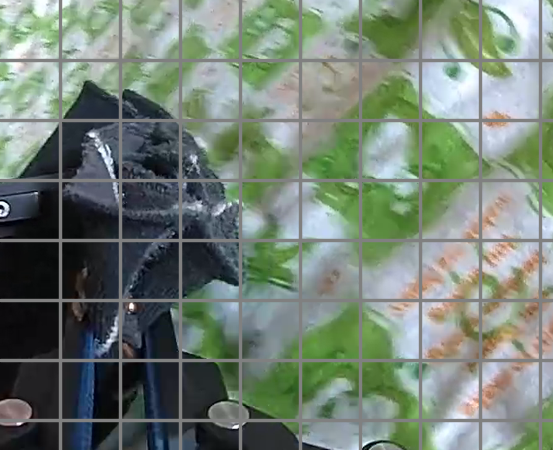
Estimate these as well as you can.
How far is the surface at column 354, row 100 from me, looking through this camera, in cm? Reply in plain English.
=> About 15.5cm.
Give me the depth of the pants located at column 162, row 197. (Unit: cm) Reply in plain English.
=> 10.9cm.
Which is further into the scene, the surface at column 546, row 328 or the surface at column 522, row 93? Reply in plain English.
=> The more distant is the surface at column 522, row 93.
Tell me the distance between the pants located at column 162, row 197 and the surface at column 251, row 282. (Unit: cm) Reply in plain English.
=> About 4.6cm, straight-line.
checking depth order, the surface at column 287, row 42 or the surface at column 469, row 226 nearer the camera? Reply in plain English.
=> Going with the surface at column 469, row 226.
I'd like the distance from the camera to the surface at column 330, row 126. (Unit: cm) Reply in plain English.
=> Approximately 15.7cm.
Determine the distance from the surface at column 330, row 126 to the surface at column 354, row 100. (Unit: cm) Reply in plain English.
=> The distance is about 1.1cm.
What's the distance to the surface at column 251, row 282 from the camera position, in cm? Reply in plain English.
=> Maybe 14.5cm.
